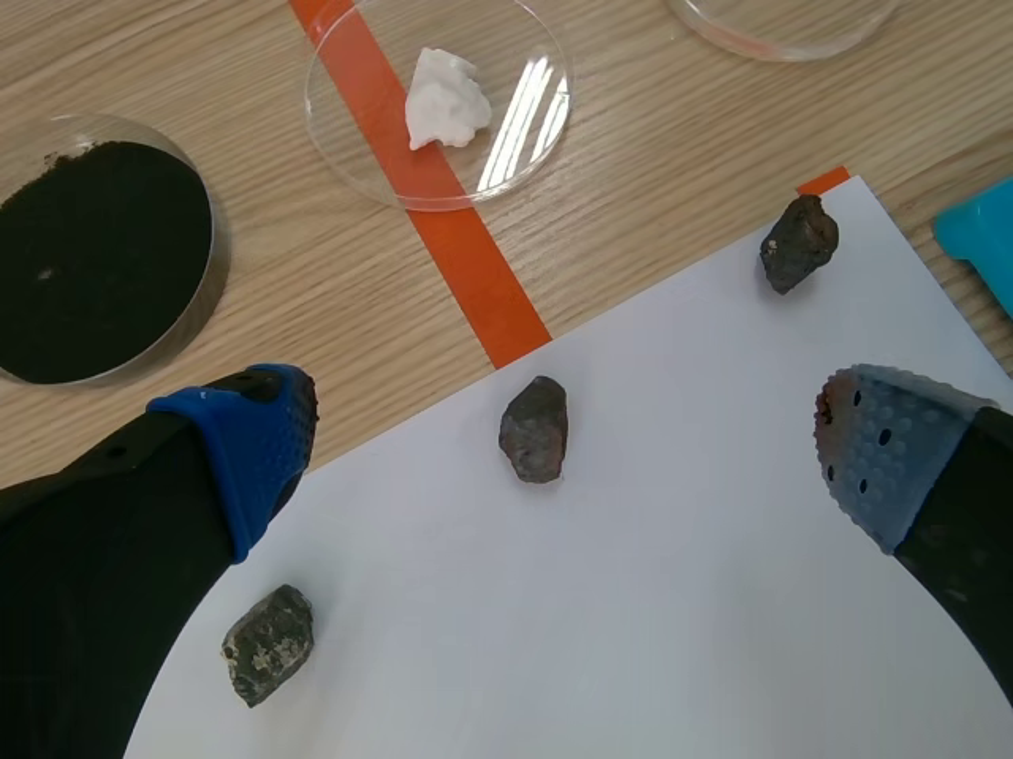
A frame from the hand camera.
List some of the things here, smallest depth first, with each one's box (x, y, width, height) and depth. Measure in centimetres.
dark rock: [222, 585, 91, 122]; 15.6 cm
dark rock: [499, 376, 69, 108]; 16.8 cm
white paper sheet: [128, 180, 885, 579]; 17.7 cm
dark rock: [760, 194, 79, 100]; 18.0 cm
clear petri dish: [0, 114, 230, 272]; 19.1 cm
white chunk: [405, 47, 87, 103]; 19.5 cm
black powder: [0, 142, 212, 242]; 19.7 cm
clear petri dish: [305, 0, 268, 212]; 21.4 cm

